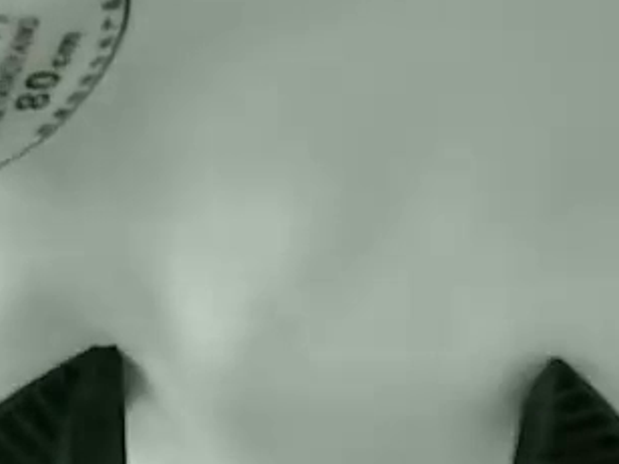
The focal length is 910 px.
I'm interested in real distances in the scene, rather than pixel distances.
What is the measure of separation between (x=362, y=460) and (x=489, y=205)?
52 mm

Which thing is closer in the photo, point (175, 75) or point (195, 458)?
point (175, 75)

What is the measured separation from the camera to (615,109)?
0.138 meters

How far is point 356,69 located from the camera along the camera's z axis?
0.418ft

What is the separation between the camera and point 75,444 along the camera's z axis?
0.432 feet

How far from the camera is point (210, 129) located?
128mm

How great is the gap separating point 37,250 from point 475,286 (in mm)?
68

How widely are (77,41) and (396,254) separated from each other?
58 millimetres

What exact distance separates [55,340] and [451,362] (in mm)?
65

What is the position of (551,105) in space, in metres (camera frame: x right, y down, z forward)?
(0.034, -0.018, 0.136)

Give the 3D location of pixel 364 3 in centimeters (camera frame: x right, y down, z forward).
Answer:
(0.7, -3.1, 12.3)

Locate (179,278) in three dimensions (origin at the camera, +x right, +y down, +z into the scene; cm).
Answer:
(-2.0, 0.7, 13.9)

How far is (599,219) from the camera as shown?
147 mm

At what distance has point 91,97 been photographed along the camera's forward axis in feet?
0.402

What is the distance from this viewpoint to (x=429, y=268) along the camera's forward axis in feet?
0.475

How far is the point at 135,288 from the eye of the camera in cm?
13.9

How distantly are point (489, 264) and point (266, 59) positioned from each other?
0.049 metres

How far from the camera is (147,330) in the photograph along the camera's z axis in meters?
0.143

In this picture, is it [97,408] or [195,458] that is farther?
[195,458]

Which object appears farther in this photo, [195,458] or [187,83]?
[195,458]

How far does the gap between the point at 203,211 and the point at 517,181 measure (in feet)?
0.154
